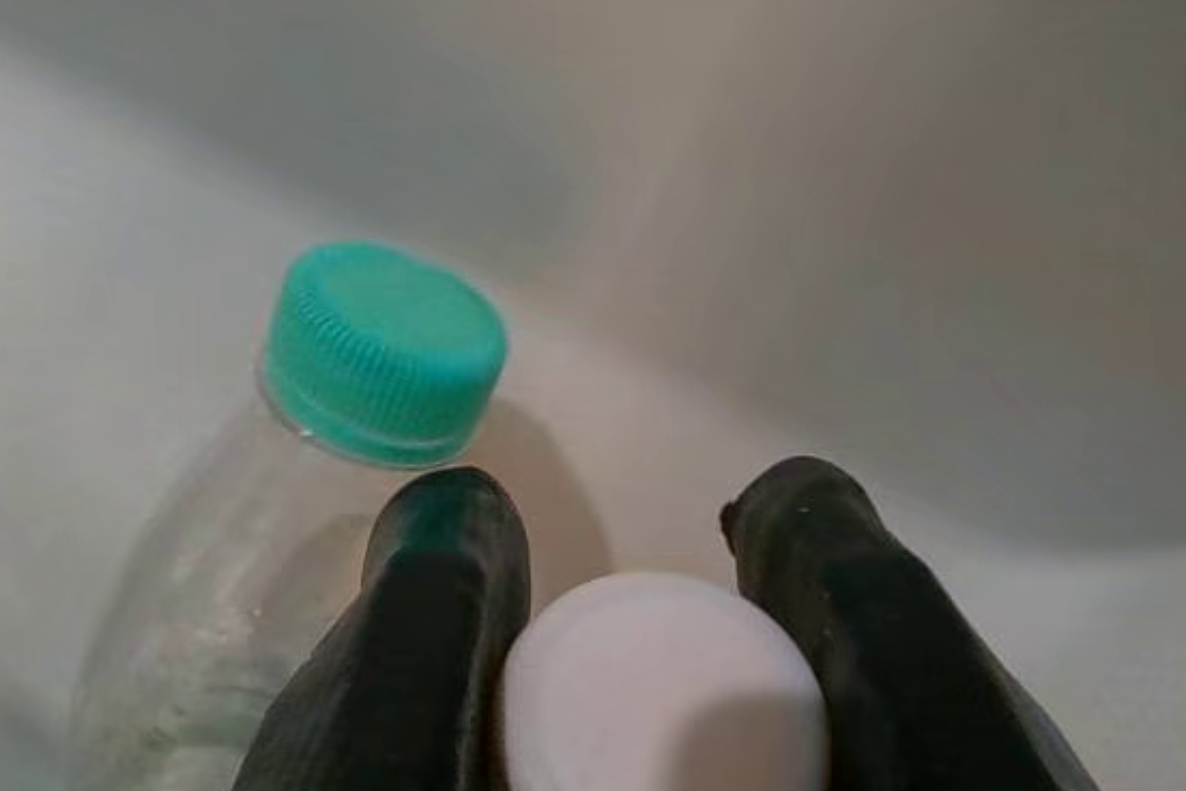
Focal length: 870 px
If someone meant to list the white cap at (664, 727) and the teal cap at (387, 351) from right to left but mistakenly went left to right, which would they name first, the white cap at (664, 727) or the teal cap at (387, 351)?
Answer: the teal cap
If the image were flipped left-to-right, on which side of the teal cap at (387, 351) would the white cap at (664, 727) be, right or left?
Answer: left
Switching sharp focus from the teal cap at (387, 351) to the white cap at (664, 727), should the focus distance move farther or nearer?
Answer: nearer
If the two objects were slid sideways until they lined up along the camera's line of sight, which would be blocked from view, the teal cap at (387, 351) or the white cap at (664, 727)?
Answer: the teal cap
